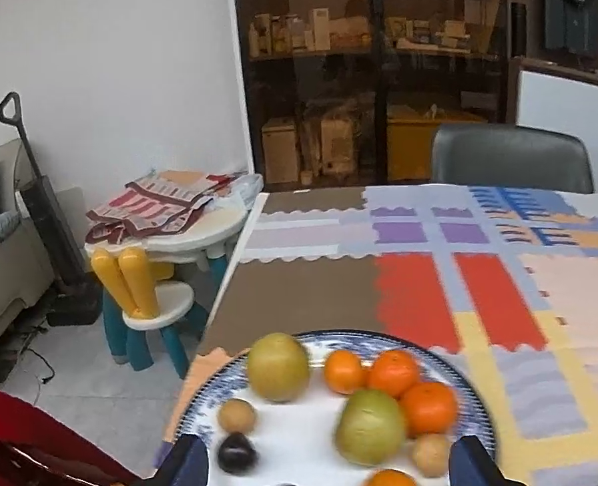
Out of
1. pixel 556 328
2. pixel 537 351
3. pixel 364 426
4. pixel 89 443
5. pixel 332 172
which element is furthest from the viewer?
pixel 332 172

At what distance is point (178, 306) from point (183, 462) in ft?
4.129

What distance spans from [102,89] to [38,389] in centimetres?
124.5

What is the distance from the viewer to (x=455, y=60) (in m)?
1.261

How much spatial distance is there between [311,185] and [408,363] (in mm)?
1171

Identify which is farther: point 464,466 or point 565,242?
point 565,242

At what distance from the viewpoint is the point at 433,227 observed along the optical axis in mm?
540

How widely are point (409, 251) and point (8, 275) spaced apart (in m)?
1.771

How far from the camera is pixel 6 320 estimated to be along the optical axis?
151.5 cm

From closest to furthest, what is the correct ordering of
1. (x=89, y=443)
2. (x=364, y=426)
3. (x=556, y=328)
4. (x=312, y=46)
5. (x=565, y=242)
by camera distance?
(x=364, y=426) → (x=556, y=328) → (x=89, y=443) → (x=565, y=242) → (x=312, y=46)

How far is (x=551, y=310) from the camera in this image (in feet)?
1.163

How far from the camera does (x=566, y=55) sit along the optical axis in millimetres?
1266

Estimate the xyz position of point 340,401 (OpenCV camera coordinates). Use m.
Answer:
(0.029, 0.113, 0.279)

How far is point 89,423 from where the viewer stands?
1.164 meters

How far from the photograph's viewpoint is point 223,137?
5.259 feet

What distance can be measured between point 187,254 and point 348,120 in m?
0.677

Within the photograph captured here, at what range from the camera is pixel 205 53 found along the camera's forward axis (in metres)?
1.453

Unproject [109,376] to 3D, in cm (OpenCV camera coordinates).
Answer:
(-72.8, 46.5, 137.5)

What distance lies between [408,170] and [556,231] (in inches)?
31.97

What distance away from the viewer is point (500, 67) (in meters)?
1.126

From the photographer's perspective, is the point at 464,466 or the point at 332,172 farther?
the point at 332,172

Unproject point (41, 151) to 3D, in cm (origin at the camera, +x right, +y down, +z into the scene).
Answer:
(-120.2, -49.6, 164.3)

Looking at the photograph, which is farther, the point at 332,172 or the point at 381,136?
the point at 332,172
